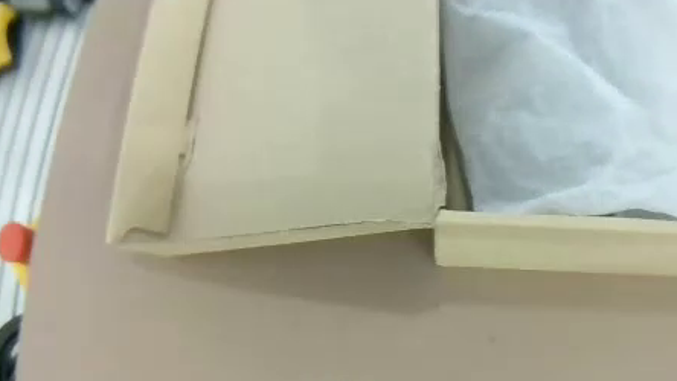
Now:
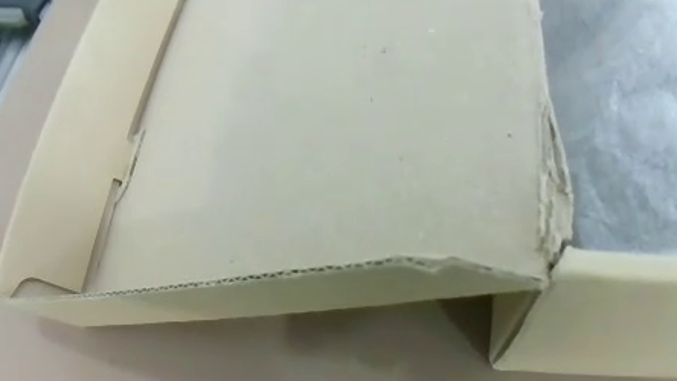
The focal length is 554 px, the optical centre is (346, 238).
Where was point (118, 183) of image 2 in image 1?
[182, 157]
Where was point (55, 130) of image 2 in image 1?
[136, 125]
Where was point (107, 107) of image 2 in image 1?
[167, 103]
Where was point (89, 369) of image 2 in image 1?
[176, 286]
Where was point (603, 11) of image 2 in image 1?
[493, 52]
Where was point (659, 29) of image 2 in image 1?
[524, 68]
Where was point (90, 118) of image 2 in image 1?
[157, 112]
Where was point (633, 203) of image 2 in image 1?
[499, 174]
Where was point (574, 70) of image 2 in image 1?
[474, 90]
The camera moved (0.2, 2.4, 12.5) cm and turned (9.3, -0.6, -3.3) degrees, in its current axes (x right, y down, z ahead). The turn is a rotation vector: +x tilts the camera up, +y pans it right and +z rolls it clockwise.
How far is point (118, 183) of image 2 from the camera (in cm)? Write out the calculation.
In image 1: (182, 157)
Lens distortion: too large to triangulate
Depth ≈ 25.9 cm
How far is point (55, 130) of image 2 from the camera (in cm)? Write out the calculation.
In image 1: (136, 125)
Lens distortion: too large to triangulate
Depth ≈ 22.9 cm
